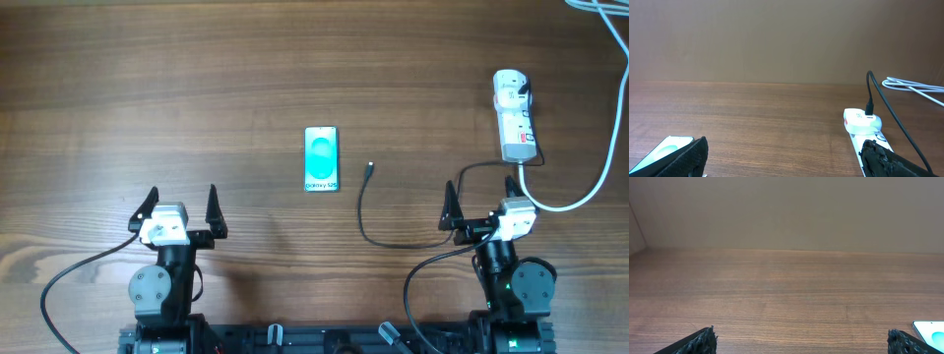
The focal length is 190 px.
### What is the distance that the fingertips are from the phone near [943, 337]? Round it. Reply in plain English.
The phone near [943, 337] is located 13in from the end effector's fingertips.

